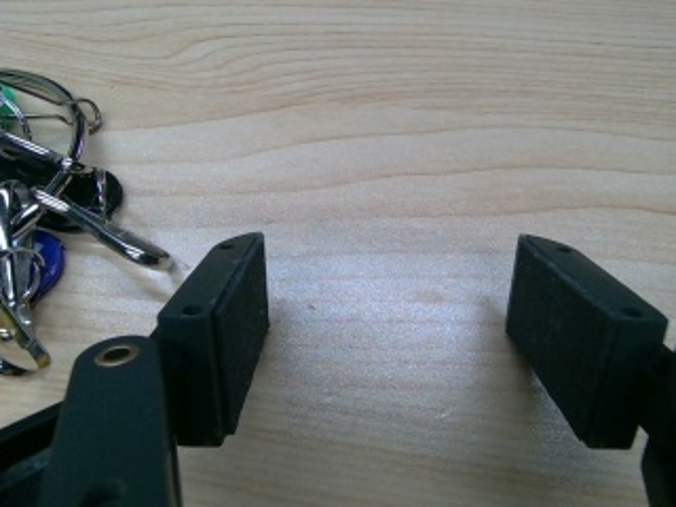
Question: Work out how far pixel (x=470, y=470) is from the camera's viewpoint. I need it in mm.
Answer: 95

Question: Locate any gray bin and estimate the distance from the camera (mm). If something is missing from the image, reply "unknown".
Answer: unknown

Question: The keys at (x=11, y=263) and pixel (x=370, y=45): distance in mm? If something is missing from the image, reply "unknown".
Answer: 123

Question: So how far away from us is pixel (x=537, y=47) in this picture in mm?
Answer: 155

